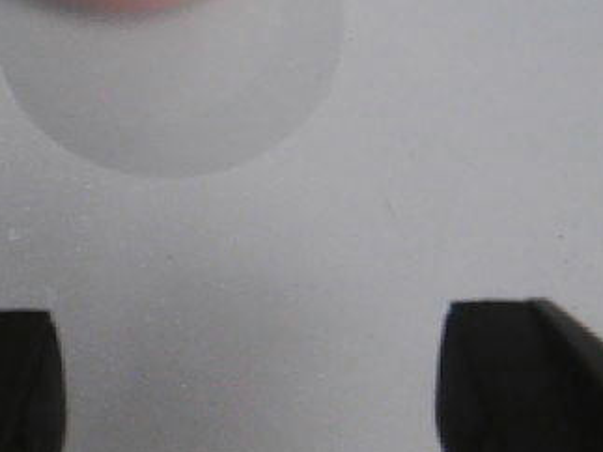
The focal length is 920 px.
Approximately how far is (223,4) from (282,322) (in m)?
0.126

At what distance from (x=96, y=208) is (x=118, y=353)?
0.052 meters

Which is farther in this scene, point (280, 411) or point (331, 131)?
point (331, 131)

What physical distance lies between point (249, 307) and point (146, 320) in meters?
0.036

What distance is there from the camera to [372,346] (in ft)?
1.059

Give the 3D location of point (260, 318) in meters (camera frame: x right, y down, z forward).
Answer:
(-0.014, 0.032, 0.321)

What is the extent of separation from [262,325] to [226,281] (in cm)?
2.0

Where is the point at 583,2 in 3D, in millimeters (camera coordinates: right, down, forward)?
(113, -90, 372)

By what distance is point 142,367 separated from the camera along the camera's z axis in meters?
0.312

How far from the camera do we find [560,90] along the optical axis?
35.9 centimetres

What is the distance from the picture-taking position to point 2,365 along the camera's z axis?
3.67 inches

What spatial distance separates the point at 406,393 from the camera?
0.320m

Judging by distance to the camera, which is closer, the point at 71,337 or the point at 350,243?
the point at 71,337

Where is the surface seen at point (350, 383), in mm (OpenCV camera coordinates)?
(16, 52, 318)

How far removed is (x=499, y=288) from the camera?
0.334m

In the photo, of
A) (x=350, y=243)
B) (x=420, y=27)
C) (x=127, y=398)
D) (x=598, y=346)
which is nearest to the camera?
(x=598, y=346)

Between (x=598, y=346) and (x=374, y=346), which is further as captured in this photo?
(x=374, y=346)

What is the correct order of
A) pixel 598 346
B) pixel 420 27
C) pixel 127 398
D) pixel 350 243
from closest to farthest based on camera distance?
pixel 598 346 < pixel 127 398 < pixel 350 243 < pixel 420 27

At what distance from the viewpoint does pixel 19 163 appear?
12.90 inches

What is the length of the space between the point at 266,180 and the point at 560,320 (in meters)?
0.238

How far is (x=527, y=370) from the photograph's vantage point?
0.099 meters

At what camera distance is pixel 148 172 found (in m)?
0.332

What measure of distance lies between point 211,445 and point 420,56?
0.538ft
